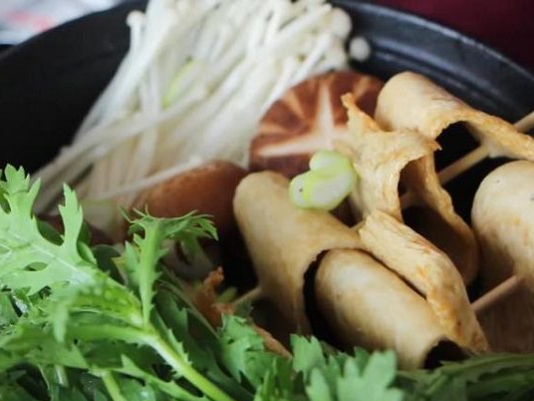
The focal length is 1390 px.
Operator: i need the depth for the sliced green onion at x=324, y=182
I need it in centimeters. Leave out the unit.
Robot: 42.4
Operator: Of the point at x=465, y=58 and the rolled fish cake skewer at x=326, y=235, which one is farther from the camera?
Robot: point at x=465, y=58
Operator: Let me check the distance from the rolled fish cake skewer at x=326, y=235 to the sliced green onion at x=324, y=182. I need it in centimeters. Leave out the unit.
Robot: 1.9
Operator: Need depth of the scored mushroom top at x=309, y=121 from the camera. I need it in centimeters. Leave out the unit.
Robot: 48.1
